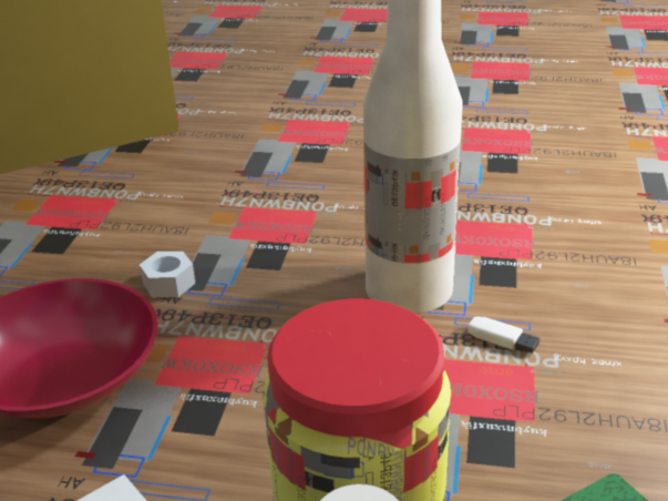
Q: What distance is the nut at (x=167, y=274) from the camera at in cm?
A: 61.2
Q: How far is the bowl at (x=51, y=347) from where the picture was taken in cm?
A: 57.0
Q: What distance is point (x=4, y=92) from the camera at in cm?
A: 74.9
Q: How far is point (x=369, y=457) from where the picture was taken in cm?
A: 31.4
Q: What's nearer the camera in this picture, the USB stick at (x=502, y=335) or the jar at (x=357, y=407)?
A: jar
